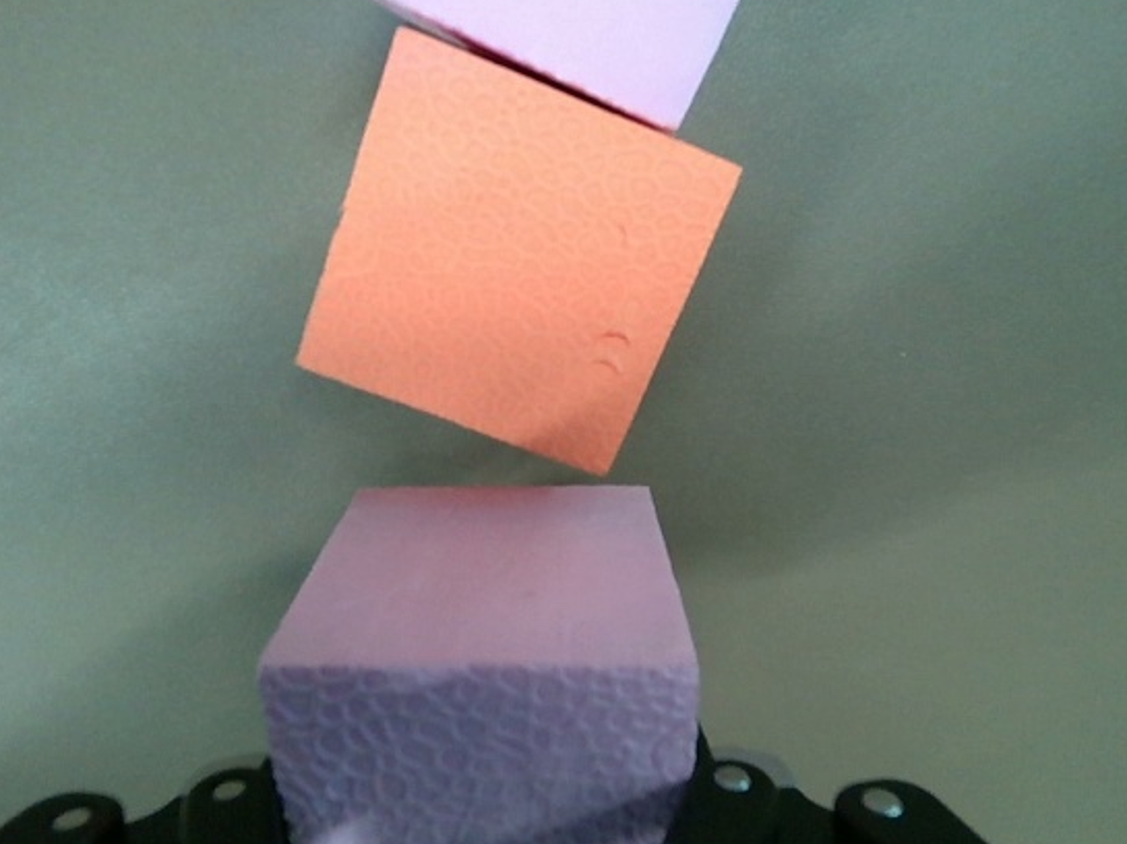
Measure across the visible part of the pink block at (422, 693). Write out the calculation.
Actual size ≈ 5.9 cm
Endpoints: (263, 696), (697, 689)
Size in the image = √((697 - 263)² + (696 - 689)²) = 434 px
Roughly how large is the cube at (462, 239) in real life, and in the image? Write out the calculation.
Actual size ≈ 5.8 cm
Endpoints: (347, 194), (672, 323)
Size in the image = √((672 - 347)² + (323 - 194)²) = 350 px
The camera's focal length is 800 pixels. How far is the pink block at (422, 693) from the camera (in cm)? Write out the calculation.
Distance = focal length · actual size / size in the image = 800 · 5.9 / 434 = 10.9 cm
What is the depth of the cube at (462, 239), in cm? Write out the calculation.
Distance = focal length · actual size / size in the image = 800 · 5.8 / 350 = 13.3 cm
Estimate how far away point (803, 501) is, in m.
0.214
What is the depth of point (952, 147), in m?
0.184
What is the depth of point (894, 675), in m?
0.232
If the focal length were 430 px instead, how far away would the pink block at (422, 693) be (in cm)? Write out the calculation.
Distance = focal length · actual size / size in the image = 430 · 5.9 / 434 = 5.8 cm
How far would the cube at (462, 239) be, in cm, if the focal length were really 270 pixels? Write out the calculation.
Distance = focal length · actual size / size in the image = 270 · 5.8 / 350 = 4.5 cm
